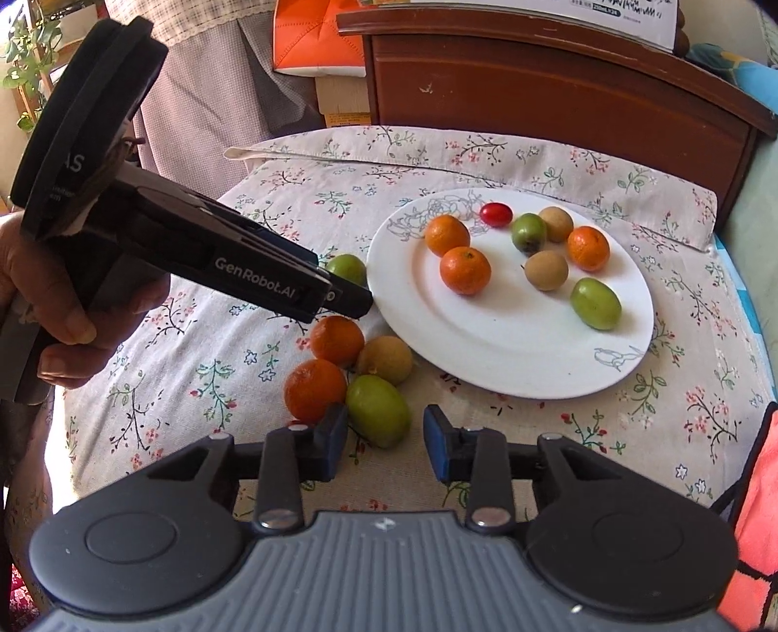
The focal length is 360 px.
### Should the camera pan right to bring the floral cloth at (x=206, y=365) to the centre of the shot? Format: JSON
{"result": "no"}

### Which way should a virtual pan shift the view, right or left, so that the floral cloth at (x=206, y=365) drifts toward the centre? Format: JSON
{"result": "left"}

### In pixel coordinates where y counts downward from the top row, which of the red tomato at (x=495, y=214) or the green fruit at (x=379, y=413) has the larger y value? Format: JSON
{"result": "the green fruit"}

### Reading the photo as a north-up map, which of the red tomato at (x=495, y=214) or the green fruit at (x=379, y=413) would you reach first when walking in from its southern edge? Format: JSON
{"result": "the green fruit"}

